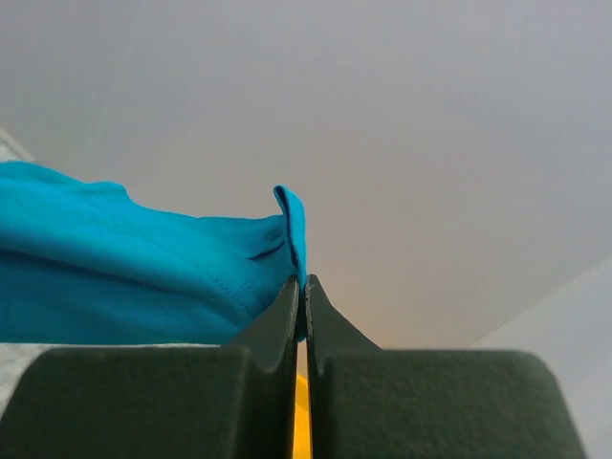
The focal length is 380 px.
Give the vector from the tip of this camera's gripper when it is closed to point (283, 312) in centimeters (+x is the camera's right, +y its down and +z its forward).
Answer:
(-0.5, 0.2, -4.6)

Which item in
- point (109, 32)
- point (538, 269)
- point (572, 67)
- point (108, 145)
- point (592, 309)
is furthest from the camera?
point (108, 145)

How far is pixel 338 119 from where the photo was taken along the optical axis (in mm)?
602

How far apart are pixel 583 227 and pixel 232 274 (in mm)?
592

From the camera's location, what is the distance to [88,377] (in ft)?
0.106

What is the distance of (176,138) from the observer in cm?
70.9

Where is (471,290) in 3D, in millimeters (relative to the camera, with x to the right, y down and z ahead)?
(286, 97, 645)

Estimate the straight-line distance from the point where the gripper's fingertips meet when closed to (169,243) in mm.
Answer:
61

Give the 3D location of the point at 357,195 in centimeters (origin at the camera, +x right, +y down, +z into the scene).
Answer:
(8.7, -6.5, 64.3)

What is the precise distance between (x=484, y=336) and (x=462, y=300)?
0.264 feet

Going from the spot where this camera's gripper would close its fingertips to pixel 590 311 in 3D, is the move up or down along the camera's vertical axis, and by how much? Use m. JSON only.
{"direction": "down", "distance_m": 0.091}

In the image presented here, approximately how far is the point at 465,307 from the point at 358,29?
489 millimetres

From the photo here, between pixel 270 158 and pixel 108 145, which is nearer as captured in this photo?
pixel 270 158

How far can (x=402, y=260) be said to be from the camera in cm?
66.4

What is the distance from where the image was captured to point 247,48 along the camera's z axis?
1.975ft

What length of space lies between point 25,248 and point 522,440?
175mm

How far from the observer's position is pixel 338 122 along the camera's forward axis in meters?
0.604

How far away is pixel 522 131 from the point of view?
527 millimetres

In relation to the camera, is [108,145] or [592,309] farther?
[108,145]

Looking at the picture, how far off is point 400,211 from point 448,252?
108 mm

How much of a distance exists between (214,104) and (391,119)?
307 mm

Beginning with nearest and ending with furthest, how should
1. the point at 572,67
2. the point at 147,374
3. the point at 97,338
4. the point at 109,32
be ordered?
the point at 147,374 → the point at 97,338 → the point at 572,67 → the point at 109,32

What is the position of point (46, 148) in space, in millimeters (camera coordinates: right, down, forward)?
(-577, -189, 824)

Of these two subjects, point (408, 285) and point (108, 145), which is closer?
point (408, 285)

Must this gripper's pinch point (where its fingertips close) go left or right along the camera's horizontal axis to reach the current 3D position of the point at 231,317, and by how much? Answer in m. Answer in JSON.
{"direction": "left", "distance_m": 0.028}

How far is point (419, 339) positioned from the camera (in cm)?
71.8

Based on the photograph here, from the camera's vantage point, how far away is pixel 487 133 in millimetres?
542
